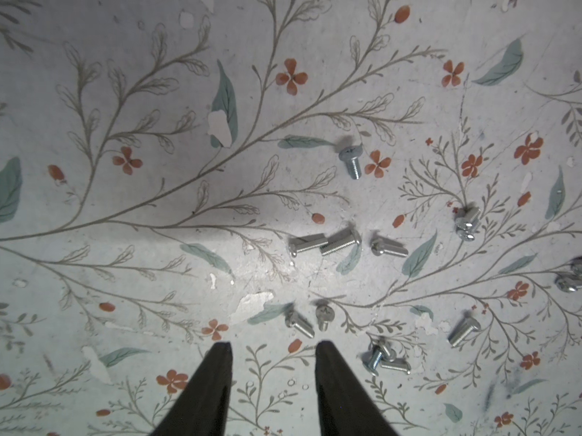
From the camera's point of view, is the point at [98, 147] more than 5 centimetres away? Yep.
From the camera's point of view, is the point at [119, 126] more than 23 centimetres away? Nope.
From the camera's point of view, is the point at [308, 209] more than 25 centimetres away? Nope.
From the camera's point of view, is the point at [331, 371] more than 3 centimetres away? Yep.
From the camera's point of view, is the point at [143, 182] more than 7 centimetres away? Yep.
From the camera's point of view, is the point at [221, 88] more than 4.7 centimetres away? Yep.
